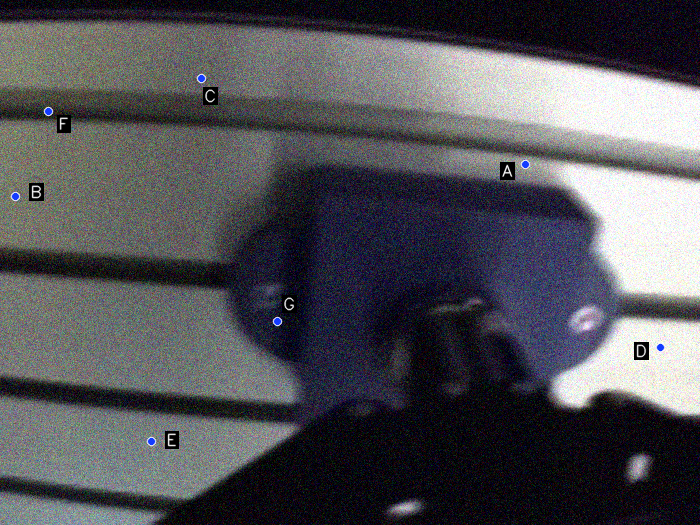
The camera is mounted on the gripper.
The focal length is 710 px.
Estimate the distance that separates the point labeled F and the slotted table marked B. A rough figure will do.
About 0.03 metres.

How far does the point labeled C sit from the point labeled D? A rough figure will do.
About 0.17 metres.

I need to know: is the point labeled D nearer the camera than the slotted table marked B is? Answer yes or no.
No.

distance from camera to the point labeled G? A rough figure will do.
About 0.20 metres.

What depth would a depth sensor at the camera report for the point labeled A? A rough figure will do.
About 0.20 metres.

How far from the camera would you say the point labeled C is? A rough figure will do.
About 0.18 metres.

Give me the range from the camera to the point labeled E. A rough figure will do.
About 0.24 metres.

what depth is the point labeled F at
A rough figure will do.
About 0.19 metres.

